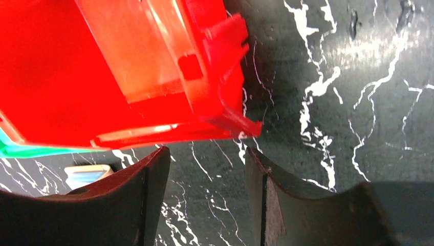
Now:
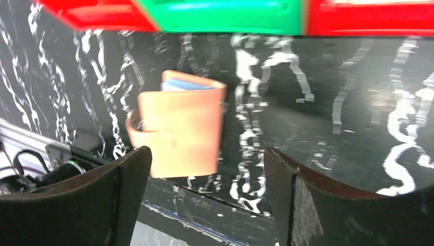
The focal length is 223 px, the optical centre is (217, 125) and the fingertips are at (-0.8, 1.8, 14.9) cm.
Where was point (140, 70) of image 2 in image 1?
[53, 170]
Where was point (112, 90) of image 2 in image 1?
[46, 190]
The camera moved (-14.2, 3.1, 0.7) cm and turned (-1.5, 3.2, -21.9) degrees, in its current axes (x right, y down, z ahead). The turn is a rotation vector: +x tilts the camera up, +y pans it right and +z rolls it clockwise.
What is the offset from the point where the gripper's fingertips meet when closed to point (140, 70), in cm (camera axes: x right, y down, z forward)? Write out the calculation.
Match in image 1: (53, 170)
Lens distortion: small
Without the rotation = (53, 170) rotated by (1.5, -3.2, 21.9) degrees = (29, 96)
Disparity in x = 29 - 140 = -111 px
Pixels from centre = 29 - 217 = -188 px
Depth = (focal length * move right - pixels from centre * move ahead) / disparity = (223 * (-14.2) - (-188) * 0.7) / (-111) = (-3166.6 - (-131.6)) / (-111) = -3035 / (-111) = 27.3 cm
Right of the camera = (x - centre x) * depth / focal length = (140 - 217) * 27.3 / 223 = -9.4 cm
Down from the camera = (y - centre y) * depth / focal length = (70 - 125) * 27.3 / 223 = -6.7 cm
Offset = (right, down, depth) - fingertips = (-9.4, -6.7, 27.3) - (-0.8, 1.8, 14.9) = (-8.6, -8.5, 12.4) cm
Between the fingers? no
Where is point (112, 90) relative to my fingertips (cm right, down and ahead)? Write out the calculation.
Match in image 1: (46, 190)
Lens distortion: small
Without the rotation = (46, 190) rotated by (1.5, -3.2, 21.9) degrees = (15, 113)
Disparity in x = 15 - 112 = -97 px
Pixels from centre = 15 - 217 = -202 px
Depth = (focal length * move right - pixels from centre * move ahead) / disparity = (223 * (-14.2) - (-202) * 0.7) / (-97) = (-3166.6 - (-141.4)) / (-97) = -3025.2 / (-97) = 31.2 cm
Right of the camera = (x - centre x) * depth / focal length = (112 - 217) * 31.2 / 223 = -14.7 cm
Down from the camera = (y - centre y) * depth / focal length = (90 - 125) * 31.2 / 223 = -4.9 cm
Offset = (right, down, depth) - fingertips = (-14.7, -4.9, 31.2) - (-0.8, 1.8, 14.9) = (-13.9, -6.7, 16.3) cm
Between the fingers? no
